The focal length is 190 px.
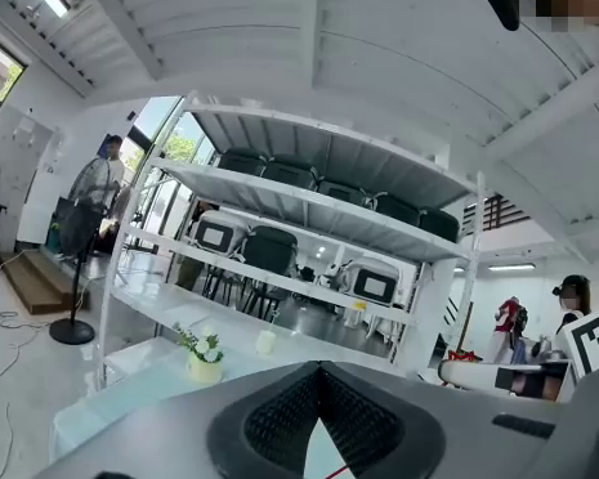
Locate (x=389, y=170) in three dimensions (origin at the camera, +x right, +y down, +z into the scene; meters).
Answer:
(0.574, -0.460, 1.166)

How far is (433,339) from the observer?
3.746ft

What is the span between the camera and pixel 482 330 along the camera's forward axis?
3.018 metres

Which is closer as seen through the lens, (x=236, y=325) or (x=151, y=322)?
(x=236, y=325)

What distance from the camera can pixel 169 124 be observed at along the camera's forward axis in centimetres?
107.5

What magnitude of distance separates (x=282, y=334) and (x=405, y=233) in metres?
0.978

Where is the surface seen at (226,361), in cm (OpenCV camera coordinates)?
(-29.8, 47.0, 65.6)

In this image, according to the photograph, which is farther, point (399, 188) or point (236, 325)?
point (399, 188)

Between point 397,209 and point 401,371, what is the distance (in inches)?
44.80

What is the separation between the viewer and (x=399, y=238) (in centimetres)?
105.0

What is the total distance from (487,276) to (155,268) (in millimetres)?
7561

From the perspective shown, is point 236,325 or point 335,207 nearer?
point 335,207

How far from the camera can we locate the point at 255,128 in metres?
1.199

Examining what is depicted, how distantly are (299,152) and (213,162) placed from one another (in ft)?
2.787

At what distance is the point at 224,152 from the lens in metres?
1.129

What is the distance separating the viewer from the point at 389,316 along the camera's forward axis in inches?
31.63

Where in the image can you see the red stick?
[336, 473]

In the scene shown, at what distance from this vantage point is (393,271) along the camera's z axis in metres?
1.019
